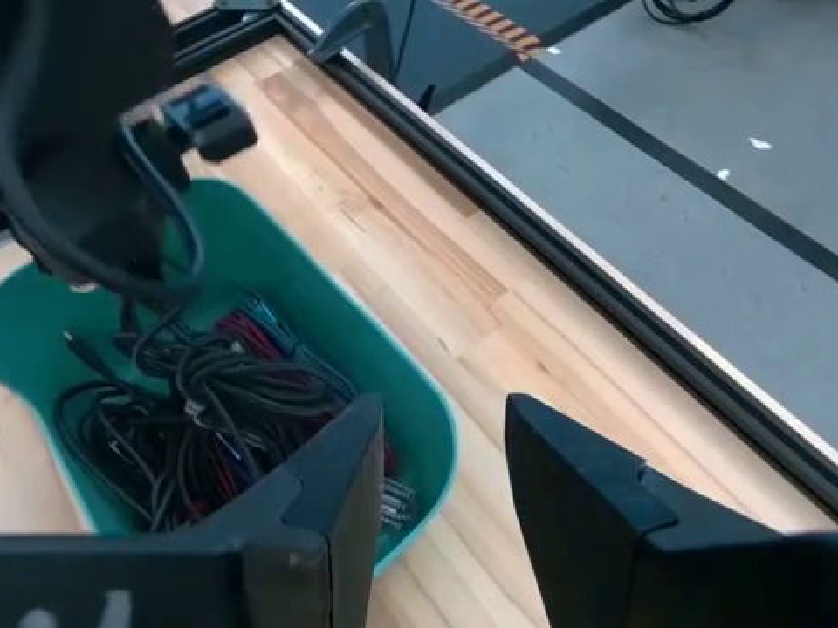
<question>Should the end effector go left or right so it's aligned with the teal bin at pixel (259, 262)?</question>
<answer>left</answer>
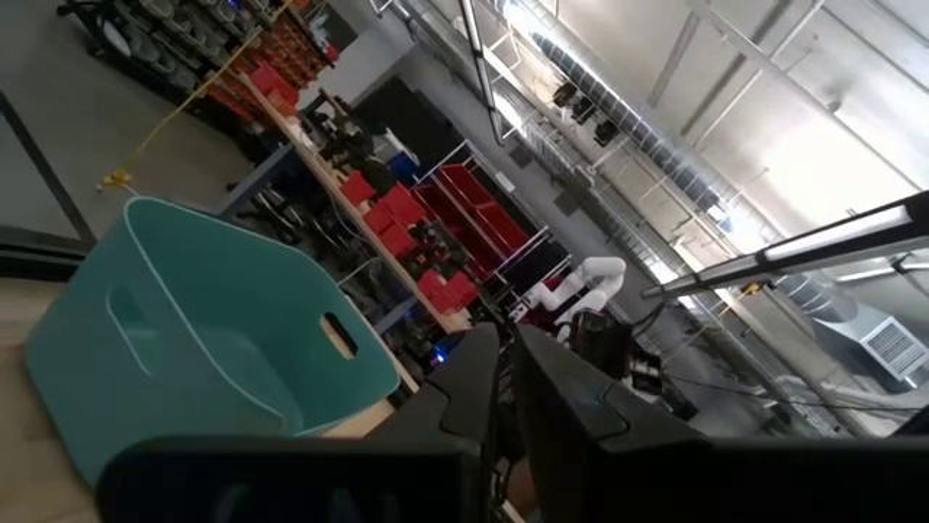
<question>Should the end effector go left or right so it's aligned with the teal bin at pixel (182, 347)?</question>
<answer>left</answer>
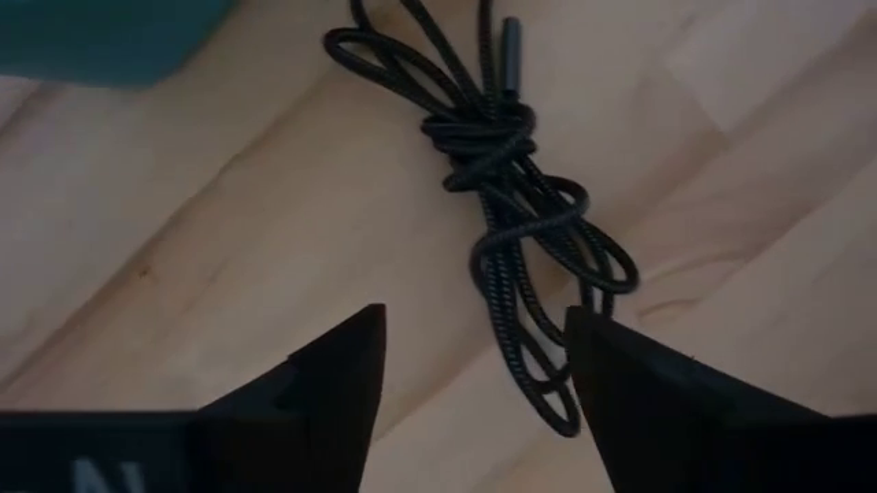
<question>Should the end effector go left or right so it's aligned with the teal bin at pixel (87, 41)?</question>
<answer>left</answer>
